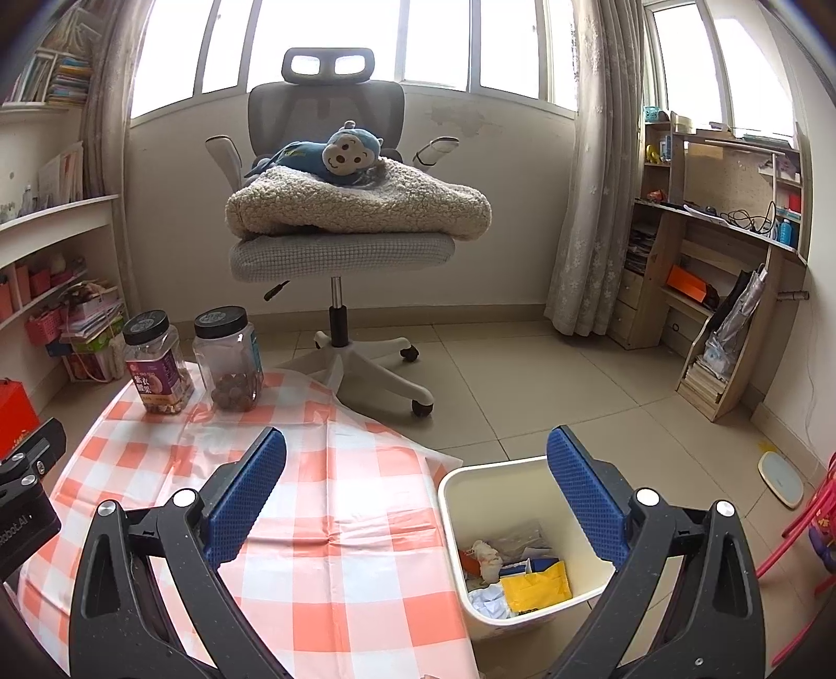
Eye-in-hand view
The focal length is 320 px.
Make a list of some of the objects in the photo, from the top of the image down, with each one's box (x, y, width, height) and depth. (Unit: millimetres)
gray curtain: [545, 0, 98, 335], 1257 mm
gray office chair: [206, 48, 252, 369], 800 mm
blue monkey plush toy: [245, 120, 137, 65], 557 mm
clear jar with black lid: [193, 306, 70, 106], 433 mm
clear jar with black lid: [122, 310, 72, 104], 397 mm
white trash bin: [439, 456, 175, 185], 428 mm
yellow packet: [500, 561, 72, 52], 328 mm

